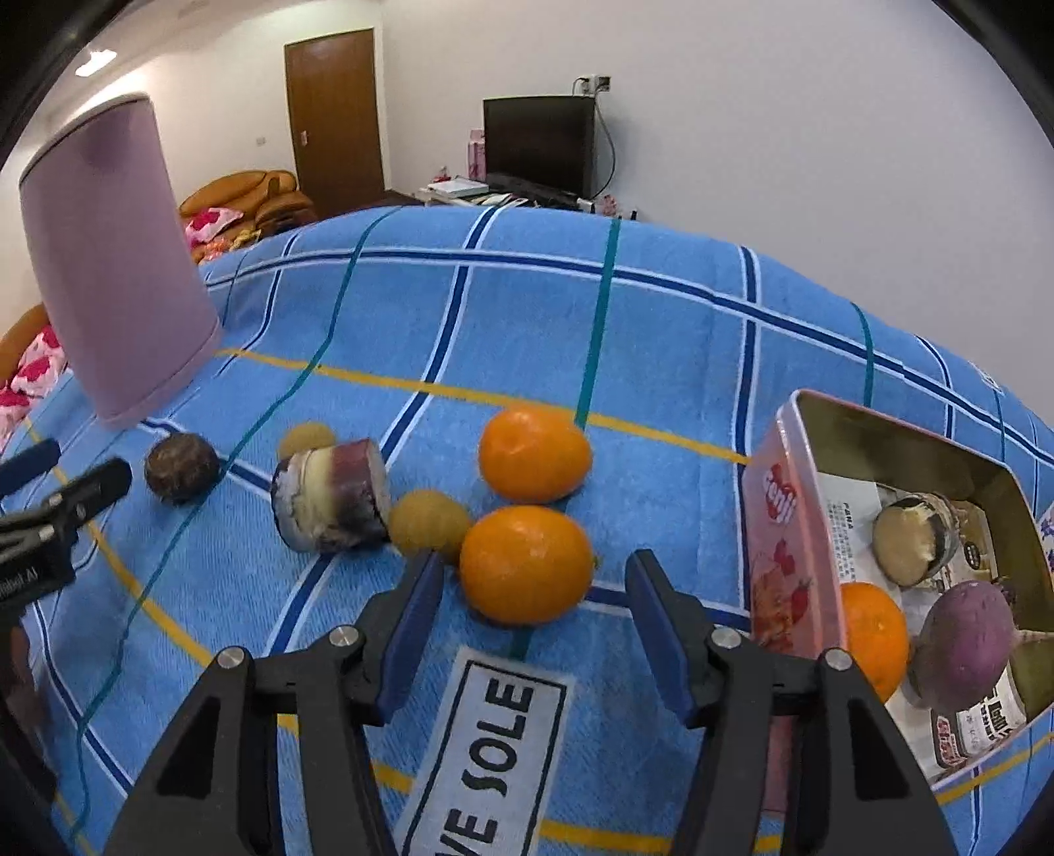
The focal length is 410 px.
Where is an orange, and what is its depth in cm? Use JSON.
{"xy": [525, 569], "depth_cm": 10.8}
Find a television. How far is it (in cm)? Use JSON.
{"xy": [539, 137], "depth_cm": 134.1}
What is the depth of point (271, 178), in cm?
232.1
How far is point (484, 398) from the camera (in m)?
0.190
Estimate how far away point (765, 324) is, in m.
0.177
